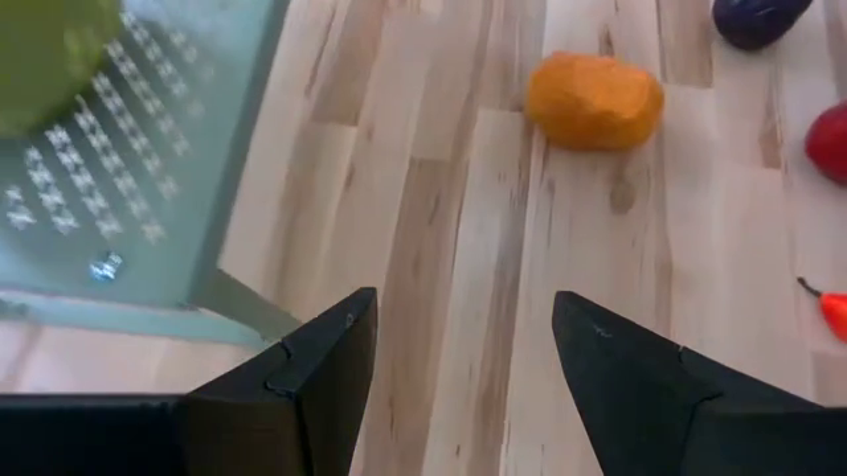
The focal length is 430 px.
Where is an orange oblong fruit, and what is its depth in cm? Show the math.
Location: (596, 98)
Edges: (526, 96), (661, 110)
Size in pixels = sqrt((661 - 526)**2 + (110 - 96)**2) = 136 px
Physical size ~ 8.8 cm
Depth = focal length * physical size / size in pixels = 430 * 8.8 / 136 = 27.8 cm
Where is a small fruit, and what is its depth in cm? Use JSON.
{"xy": [755, 21], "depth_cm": 31.3}
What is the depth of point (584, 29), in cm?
35.2
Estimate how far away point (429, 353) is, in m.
0.27
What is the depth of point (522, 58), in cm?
34.4
